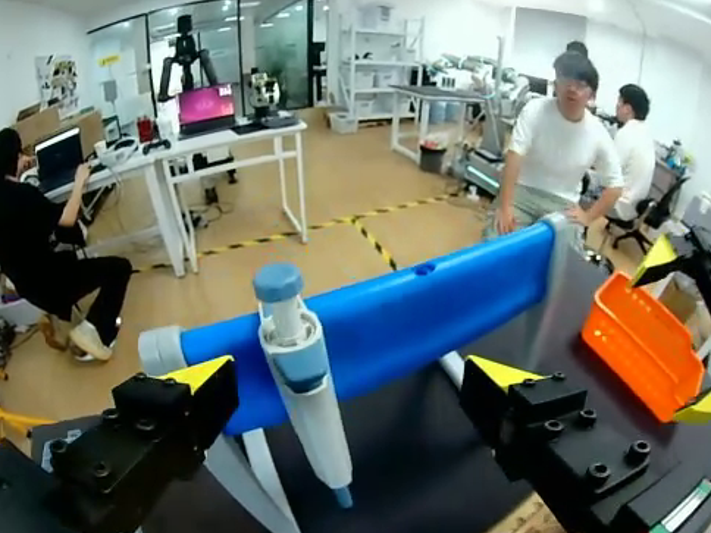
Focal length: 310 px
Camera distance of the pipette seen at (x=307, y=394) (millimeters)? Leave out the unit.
115

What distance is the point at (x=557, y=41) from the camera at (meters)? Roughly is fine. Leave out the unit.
3.47

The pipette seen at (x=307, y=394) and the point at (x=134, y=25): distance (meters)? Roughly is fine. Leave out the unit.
5.98

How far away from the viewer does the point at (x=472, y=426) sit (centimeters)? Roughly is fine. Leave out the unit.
34

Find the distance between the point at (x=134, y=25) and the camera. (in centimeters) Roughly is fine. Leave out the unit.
291

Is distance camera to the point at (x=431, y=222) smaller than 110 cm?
no

